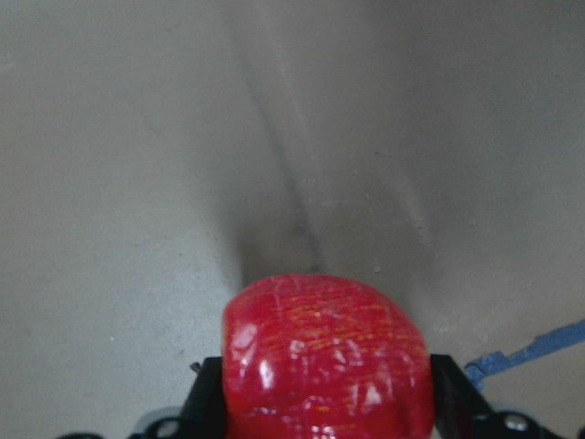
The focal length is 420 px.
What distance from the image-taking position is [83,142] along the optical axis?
0.177m

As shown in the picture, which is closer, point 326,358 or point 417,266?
point 326,358

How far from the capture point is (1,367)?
0.625ft

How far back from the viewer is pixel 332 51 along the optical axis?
0.174 metres

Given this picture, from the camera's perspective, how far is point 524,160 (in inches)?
7.13

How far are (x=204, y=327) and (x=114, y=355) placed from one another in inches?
1.68

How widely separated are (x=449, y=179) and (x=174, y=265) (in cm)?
12.5

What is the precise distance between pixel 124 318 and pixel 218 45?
0.125 metres

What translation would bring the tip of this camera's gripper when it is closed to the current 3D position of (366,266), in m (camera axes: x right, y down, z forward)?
(0.019, -0.038, 0.027)

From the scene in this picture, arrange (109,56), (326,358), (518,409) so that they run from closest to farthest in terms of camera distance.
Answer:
(326,358) → (109,56) → (518,409)

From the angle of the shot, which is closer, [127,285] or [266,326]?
[266,326]

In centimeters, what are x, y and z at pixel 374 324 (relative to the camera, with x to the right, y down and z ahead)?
(2.4, 3.5, 13.5)

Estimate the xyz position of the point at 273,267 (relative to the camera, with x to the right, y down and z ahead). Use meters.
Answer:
(-0.011, 0.022, 0.186)

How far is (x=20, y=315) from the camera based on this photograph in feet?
0.614

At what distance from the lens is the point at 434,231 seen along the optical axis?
0.606ft

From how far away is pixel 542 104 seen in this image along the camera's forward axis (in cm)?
17.8

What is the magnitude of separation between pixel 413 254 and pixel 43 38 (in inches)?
7.06

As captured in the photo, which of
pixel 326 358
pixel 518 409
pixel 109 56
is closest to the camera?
pixel 326 358

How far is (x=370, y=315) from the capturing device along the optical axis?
0.137 metres

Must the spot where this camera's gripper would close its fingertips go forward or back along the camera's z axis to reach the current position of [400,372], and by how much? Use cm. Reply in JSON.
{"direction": "back", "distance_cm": 3.0}

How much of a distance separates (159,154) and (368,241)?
9.7cm

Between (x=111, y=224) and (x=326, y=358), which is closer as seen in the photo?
(x=326, y=358)

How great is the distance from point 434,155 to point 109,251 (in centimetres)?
14.6

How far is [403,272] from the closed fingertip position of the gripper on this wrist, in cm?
5.7

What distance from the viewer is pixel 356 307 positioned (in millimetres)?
139

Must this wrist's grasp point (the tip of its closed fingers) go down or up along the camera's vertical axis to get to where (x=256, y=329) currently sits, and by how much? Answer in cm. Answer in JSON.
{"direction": "up", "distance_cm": 2.4}

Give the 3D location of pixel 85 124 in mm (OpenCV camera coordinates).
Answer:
(-89, -38, 176)
